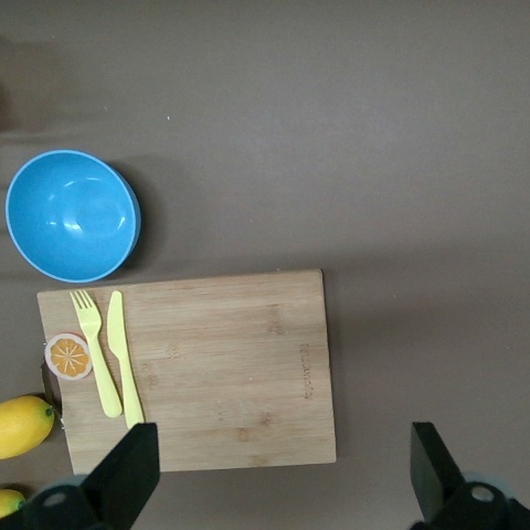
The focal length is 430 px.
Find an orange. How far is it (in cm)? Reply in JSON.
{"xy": [67, 356], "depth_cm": 49.7}
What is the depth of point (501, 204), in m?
0.470
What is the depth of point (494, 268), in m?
0.483
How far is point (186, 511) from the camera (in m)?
0.547
